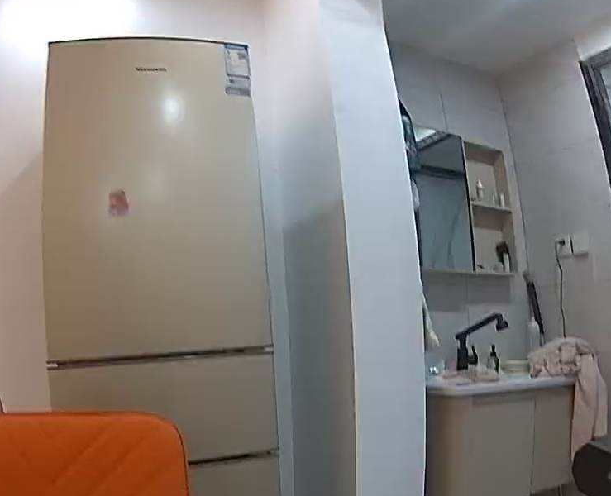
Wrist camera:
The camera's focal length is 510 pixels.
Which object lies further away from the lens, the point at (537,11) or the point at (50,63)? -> the point at (537,11)
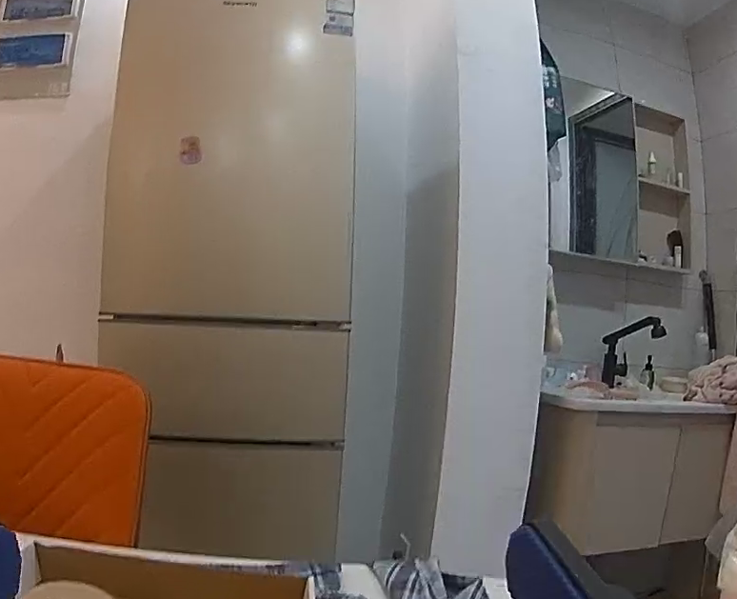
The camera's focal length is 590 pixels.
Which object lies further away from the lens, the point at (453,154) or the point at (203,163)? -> the point at (453,154)
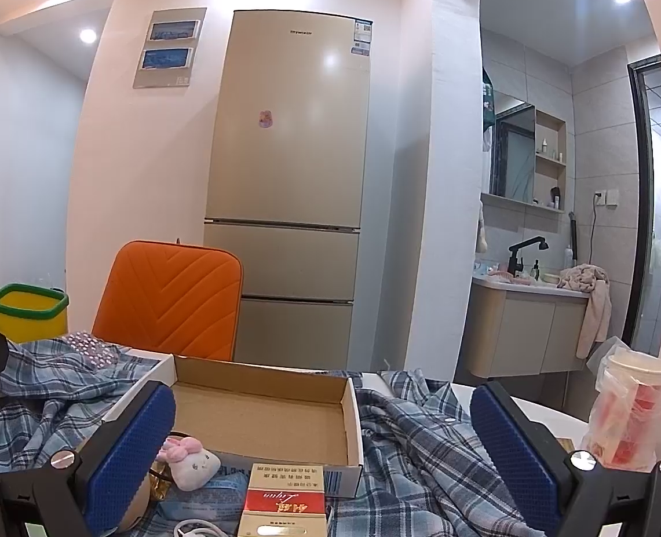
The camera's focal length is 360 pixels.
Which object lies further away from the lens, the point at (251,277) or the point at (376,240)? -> the point at (376,240)
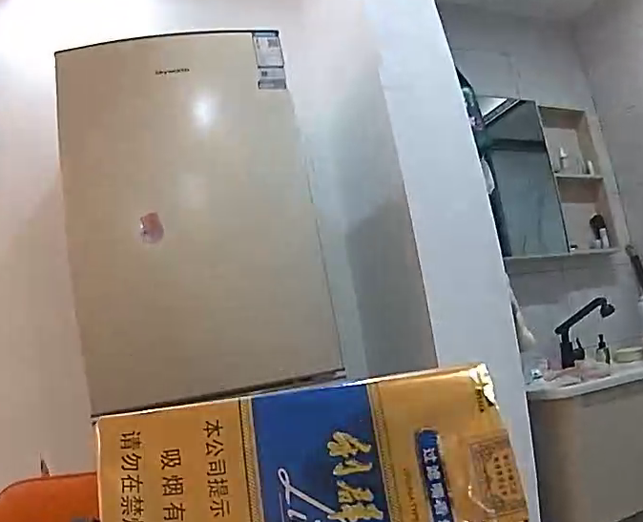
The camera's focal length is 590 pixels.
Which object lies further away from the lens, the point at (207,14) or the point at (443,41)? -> the point at (207,14)
